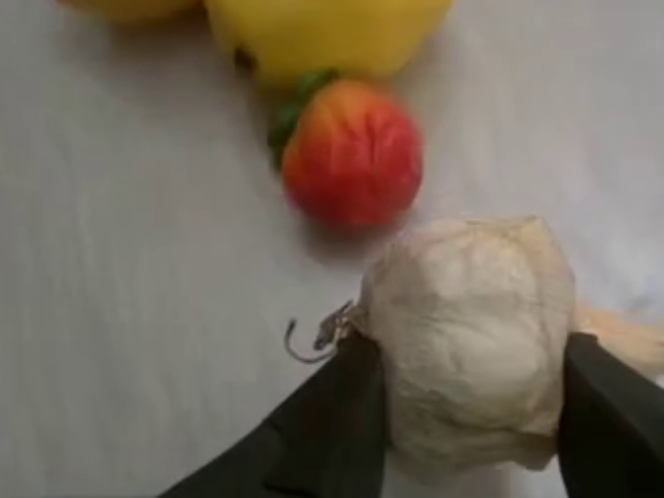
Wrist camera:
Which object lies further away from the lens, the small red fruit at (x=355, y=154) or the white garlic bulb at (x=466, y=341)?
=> The small red fruit
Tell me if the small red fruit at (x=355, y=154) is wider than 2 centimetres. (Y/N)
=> Y
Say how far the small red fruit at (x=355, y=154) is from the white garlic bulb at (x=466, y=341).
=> 2.2 inches
